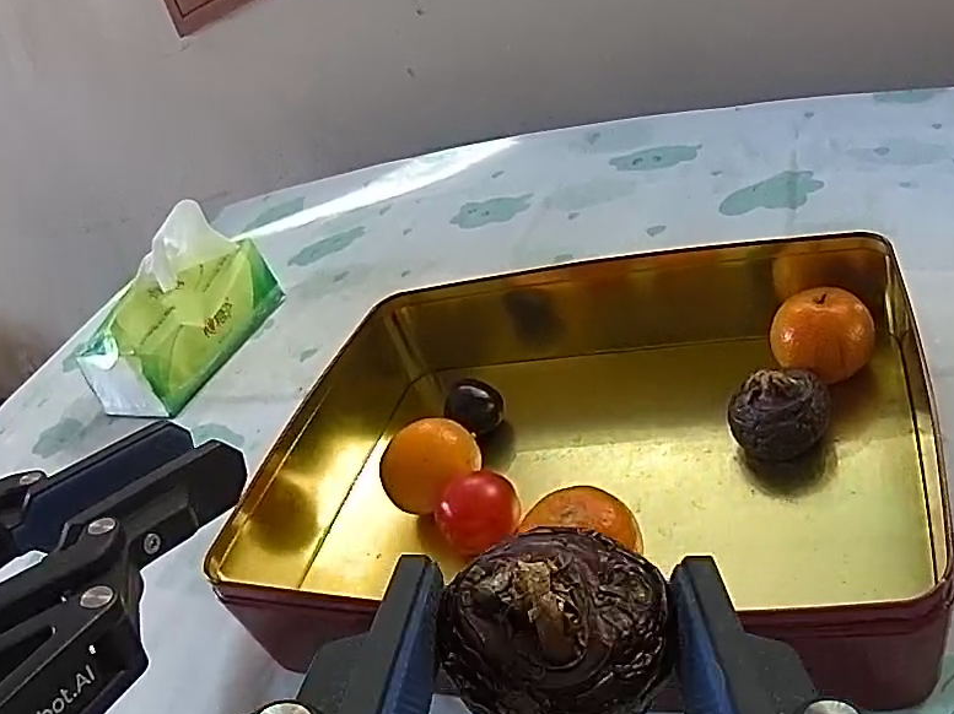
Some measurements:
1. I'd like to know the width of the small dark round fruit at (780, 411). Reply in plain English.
The estimated width of the small dark round fruit at (780, 411) is 3.7 centimeters.
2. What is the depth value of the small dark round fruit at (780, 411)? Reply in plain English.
Seen from the camera, the small dark round fruit at (780, 411) lies at a depth of 25.5 centimeters.
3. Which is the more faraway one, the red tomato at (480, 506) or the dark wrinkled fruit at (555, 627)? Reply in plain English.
Of the red tomato at (480, 506) and the dark wrinkled fruit at (555, 627), the more remote from the camera is the red tomato.
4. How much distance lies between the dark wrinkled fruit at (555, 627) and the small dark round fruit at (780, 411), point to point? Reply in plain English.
The actual distance between the dark wrinkled fruit at (555, 627) and the small dark round fruit at (780, 411) is close to 17.5 centimeters.
